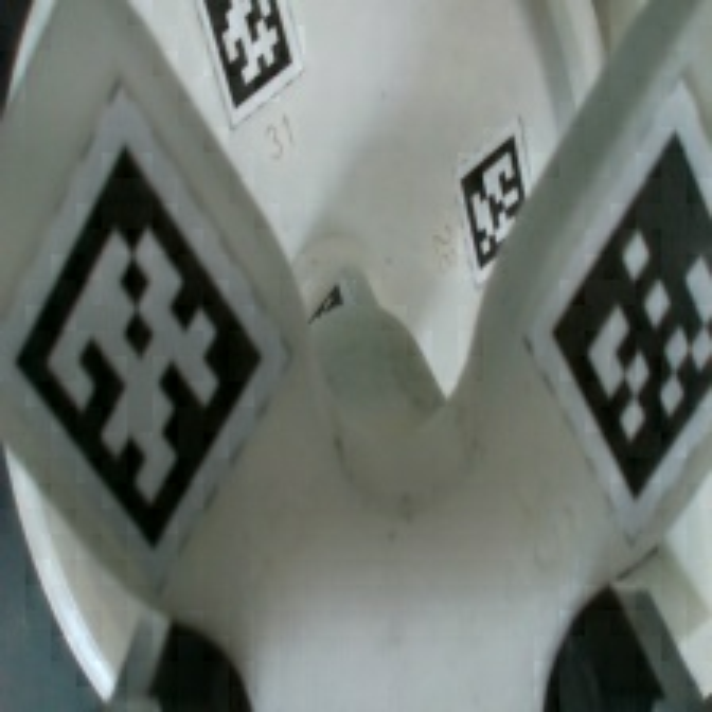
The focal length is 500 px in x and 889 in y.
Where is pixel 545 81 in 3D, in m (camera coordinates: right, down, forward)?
(0.057, -0.047, 0.157)

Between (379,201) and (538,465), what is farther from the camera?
(379,201)

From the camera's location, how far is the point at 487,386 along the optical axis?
6.5 cm

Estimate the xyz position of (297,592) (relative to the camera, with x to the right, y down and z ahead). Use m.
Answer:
(-0.008, 0.018, 0.067)

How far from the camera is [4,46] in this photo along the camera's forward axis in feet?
0.491

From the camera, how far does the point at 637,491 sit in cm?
6.7

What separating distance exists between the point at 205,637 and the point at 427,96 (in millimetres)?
117

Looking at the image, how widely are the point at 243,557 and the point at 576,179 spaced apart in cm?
4.9

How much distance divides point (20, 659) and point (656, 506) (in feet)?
0.659

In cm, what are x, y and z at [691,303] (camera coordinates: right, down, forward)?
(4.1, -0.3, 6.2)

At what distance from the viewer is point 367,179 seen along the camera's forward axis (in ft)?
0.511

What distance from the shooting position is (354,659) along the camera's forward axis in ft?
0.228

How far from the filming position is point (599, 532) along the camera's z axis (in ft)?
0.224

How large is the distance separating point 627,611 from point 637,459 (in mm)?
14

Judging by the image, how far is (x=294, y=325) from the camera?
6.0cm

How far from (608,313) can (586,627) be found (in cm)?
2.6

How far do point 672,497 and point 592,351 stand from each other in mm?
19

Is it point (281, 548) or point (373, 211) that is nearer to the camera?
point (281, 548)

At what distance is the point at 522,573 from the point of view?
0.226ft

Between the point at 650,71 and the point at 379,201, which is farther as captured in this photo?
the point at 379,201

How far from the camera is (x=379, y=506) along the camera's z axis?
0.066 meters
